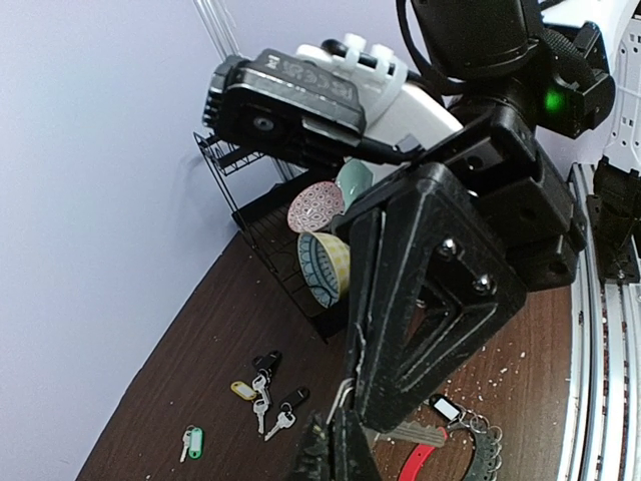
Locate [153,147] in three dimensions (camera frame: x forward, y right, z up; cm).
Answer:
(58.9, -35.3, 20.4)

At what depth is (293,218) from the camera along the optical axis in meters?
0.632

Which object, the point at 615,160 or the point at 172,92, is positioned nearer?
the point at 615,160

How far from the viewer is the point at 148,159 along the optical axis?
1.910 ft

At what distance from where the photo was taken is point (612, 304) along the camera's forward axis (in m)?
0.352

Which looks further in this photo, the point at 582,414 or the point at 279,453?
the point at 279,453

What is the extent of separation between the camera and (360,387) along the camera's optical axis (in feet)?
0.326

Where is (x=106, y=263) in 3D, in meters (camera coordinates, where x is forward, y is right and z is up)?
(0.520, -0.406, -0.023)

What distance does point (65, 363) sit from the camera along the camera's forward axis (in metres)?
0.442

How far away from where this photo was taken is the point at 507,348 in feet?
1.251

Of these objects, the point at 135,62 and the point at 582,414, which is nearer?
the point at 582,414

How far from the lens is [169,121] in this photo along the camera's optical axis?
612 mm

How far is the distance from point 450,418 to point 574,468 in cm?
16.3

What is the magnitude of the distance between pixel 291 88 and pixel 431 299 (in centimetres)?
9.9

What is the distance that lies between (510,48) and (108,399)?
743 millimetres

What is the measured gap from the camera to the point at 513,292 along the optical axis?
4.58 inches

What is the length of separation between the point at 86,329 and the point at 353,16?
77.3 cm

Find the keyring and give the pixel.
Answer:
(421, 463)
